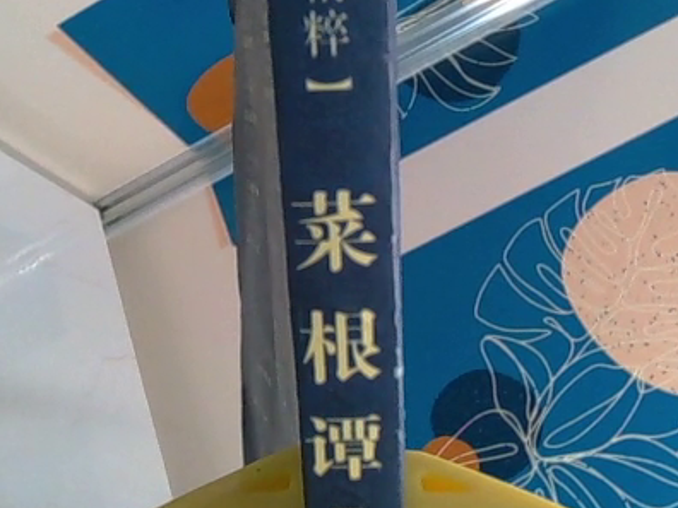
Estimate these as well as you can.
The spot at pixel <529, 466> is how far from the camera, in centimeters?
I'd say 65.4 cm.
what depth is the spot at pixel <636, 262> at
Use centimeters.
68.9 cm.
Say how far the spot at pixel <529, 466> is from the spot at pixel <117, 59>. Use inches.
That's roughly 22.9 in.
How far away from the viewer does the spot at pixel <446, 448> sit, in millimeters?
The depth is 683 mm.
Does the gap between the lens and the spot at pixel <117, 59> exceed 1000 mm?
nope
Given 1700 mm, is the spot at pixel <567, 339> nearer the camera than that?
yep
